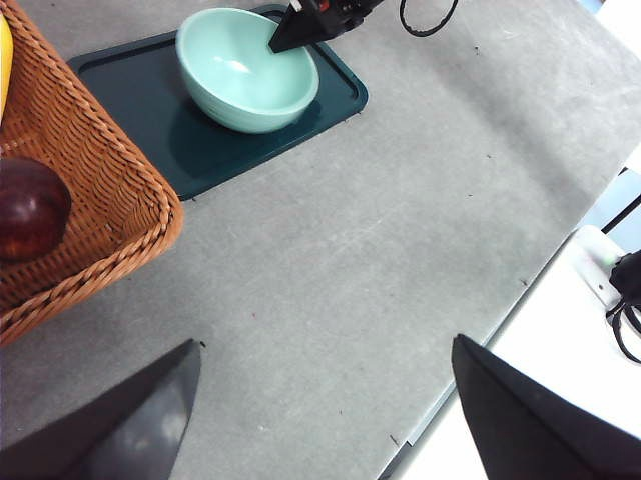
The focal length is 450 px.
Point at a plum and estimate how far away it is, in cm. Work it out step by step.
Location: (31, 204)
Edges: (36, 161), (36, 257)
Size in pixels = 257 − 161 = 96 px
True size ≈ 6.0 cm
Depth = focal length × true size / size in pixels = 450 × 6.0 / 96 = 28.1 cm
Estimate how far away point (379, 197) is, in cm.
45.3
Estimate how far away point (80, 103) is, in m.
0.318
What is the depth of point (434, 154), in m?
0.510
